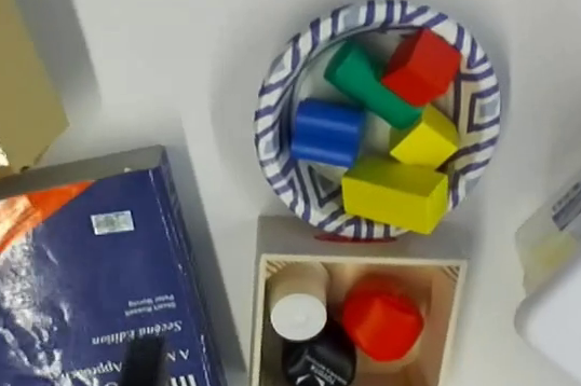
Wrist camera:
The real width of the red block is roughly 41 mm.
Measured from the camera, the patterned white plate is 496 mm away.
